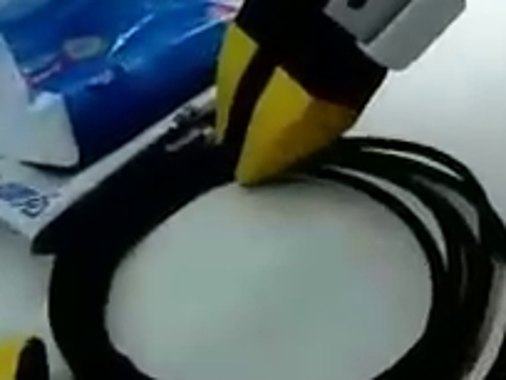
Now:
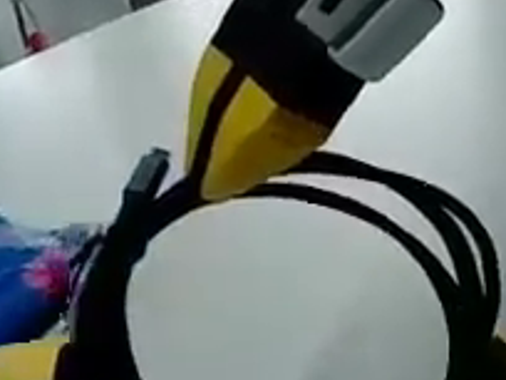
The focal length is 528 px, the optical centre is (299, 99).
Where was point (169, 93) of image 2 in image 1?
out of view
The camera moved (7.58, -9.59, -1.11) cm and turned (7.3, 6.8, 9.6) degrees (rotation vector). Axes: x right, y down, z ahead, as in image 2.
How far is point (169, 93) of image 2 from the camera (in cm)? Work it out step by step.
Match in image 1: out of view, so can't triangulate
Estimated depth ≈ 64.1 cm
